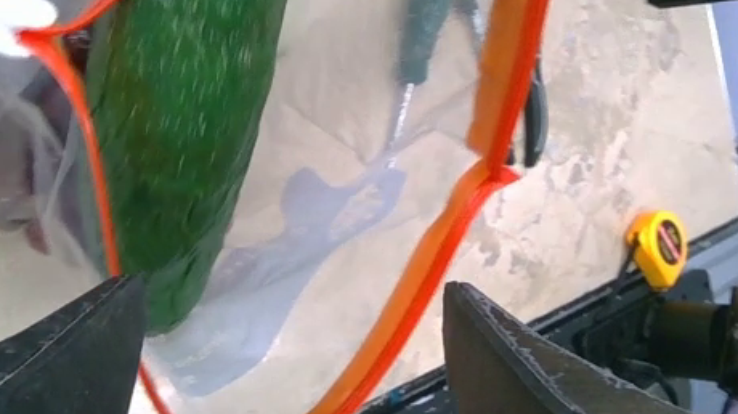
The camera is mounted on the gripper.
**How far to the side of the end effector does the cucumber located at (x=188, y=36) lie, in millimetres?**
It's 21 mm to the left.

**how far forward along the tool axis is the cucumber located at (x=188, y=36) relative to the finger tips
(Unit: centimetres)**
3.3 cm or so.

